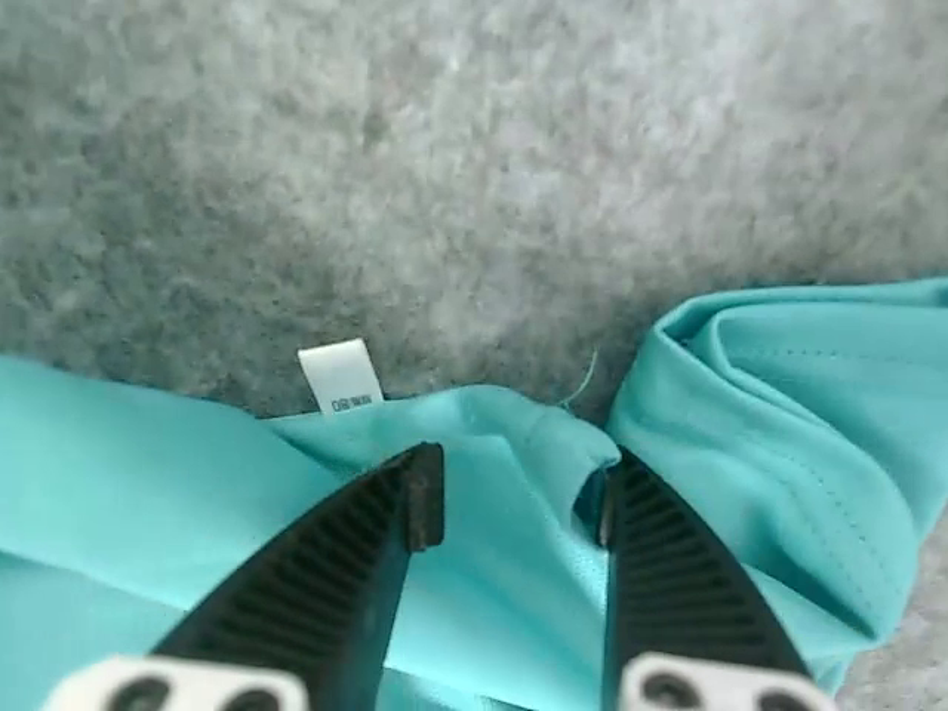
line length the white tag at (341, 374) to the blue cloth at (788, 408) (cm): 8.5
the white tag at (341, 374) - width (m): 0.014
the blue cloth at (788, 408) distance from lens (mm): 117
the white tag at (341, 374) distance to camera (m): 0.136
